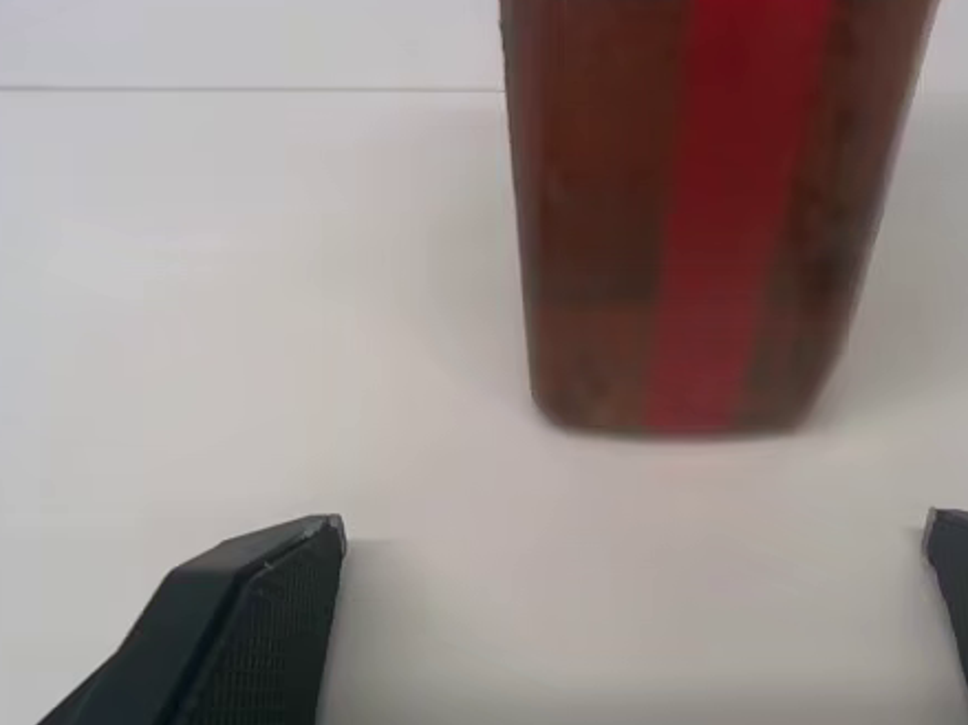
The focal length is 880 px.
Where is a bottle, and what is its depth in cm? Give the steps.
Pixel: (719, 177)
Opposite edges: (514, 184), (887, 184)
Size in the image = 887 - 514 = 373 px
Real size ≈ 4.0 cm
Depth = focal length × real size / size in the image = 880 × 4.0 / 373 = 9.4 cm
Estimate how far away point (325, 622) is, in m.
0.094
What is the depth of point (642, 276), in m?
0.098
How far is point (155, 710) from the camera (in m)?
0.061
